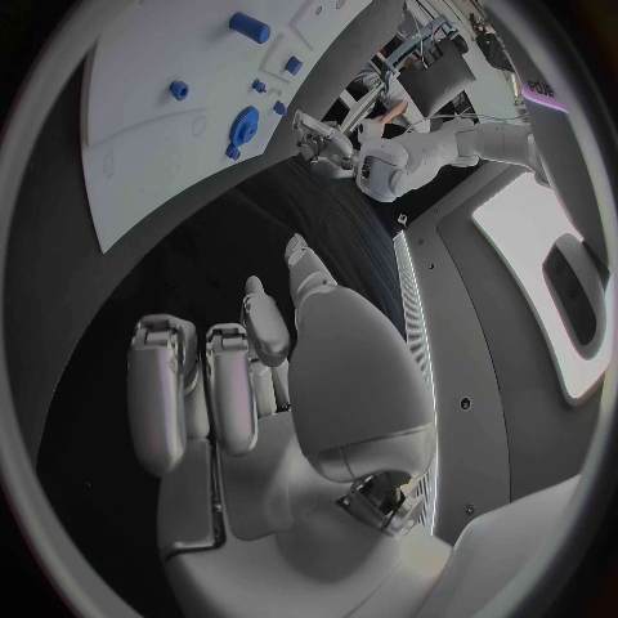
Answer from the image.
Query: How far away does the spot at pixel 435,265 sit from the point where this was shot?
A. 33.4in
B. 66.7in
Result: B
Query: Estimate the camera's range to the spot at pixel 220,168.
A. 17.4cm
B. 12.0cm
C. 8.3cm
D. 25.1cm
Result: D
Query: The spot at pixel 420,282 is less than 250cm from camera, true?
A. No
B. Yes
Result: B
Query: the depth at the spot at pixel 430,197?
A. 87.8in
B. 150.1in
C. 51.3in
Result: A
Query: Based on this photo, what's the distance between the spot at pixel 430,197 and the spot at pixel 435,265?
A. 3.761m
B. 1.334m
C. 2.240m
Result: B
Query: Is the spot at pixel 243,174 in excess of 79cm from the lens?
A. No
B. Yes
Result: A
